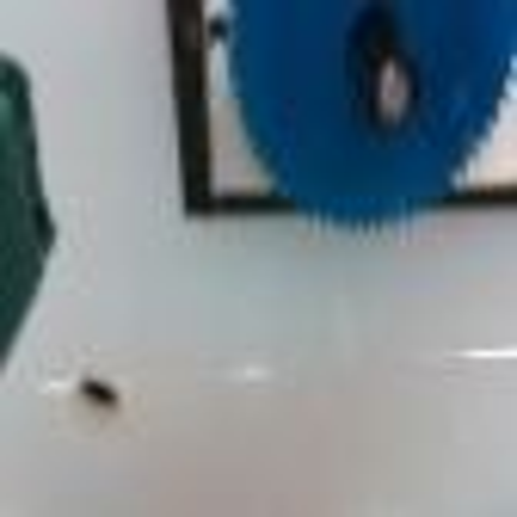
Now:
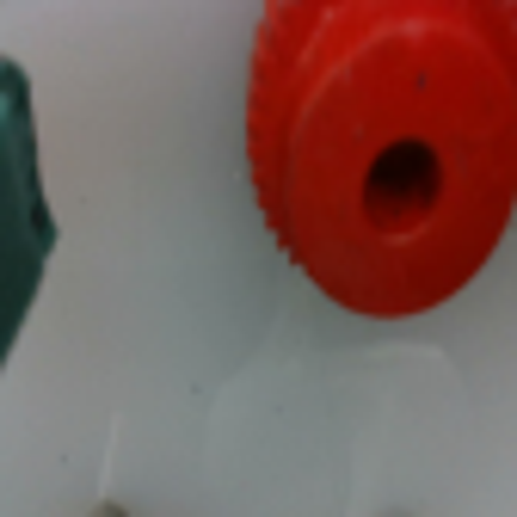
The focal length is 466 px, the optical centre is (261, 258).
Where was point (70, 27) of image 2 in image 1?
out of view
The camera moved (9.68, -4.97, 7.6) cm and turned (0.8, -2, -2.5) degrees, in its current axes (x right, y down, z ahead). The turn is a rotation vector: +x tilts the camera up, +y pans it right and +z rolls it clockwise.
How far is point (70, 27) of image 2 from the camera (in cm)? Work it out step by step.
In image 1: out of view, so can't triangulate
Depth ≈ 16.7 cm
